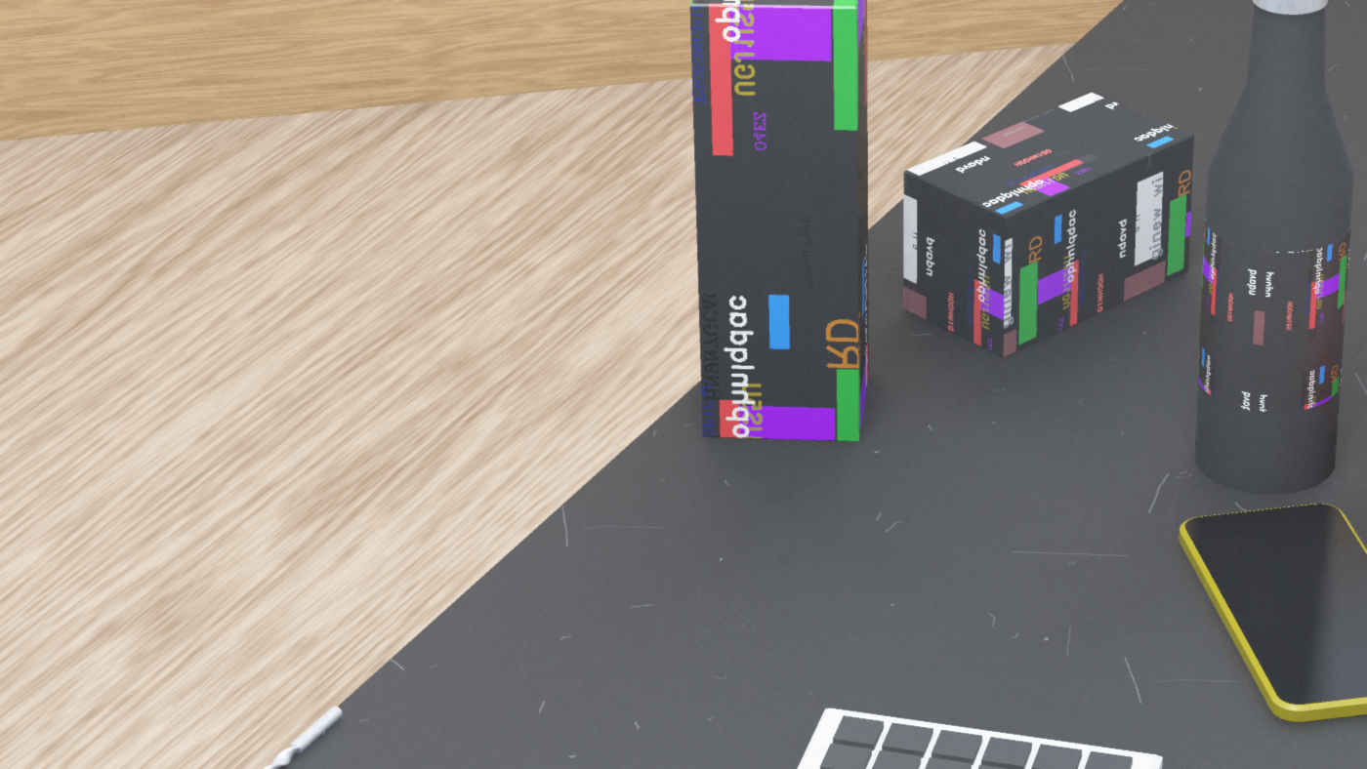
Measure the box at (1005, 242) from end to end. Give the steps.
Actual size ≈ 14.5 cm
Edges: (903, 285), (1192, 164)
Size in pixels = √((1192 - 903)² + (285 - 164)²) = 313 px
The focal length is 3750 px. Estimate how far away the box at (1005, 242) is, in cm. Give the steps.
Depth = focal length · actual size / size in pixels = 3750 · 14.5 / 313 = 173.7 cm
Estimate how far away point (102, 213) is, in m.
3.821
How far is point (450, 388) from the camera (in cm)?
347.8
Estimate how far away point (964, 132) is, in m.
3.932
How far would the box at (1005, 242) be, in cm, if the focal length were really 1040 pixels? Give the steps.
Depth = focal length · actual size / size in pixels = 1040 · 14.5 / 313 = 48.2 cm
